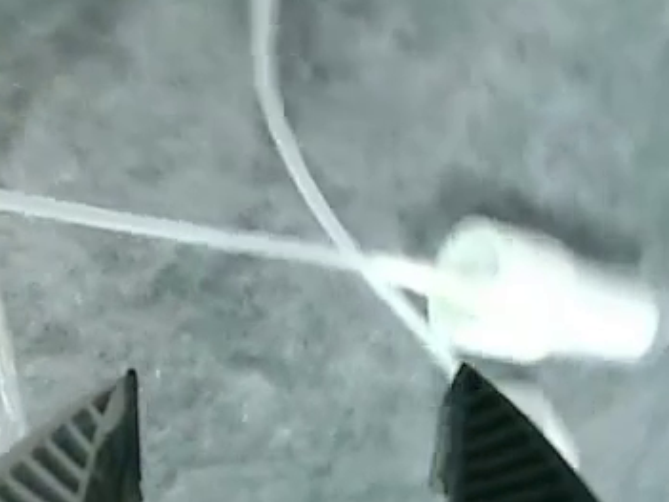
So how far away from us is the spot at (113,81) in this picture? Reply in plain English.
Judging by eye, the spot at (113,81) is 0.144 metres from the camera.
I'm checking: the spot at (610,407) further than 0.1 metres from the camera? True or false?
True.
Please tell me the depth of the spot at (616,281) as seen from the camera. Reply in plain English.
From the viewpoint of this photo, the spot at (616,281) is 0.174 metres away.
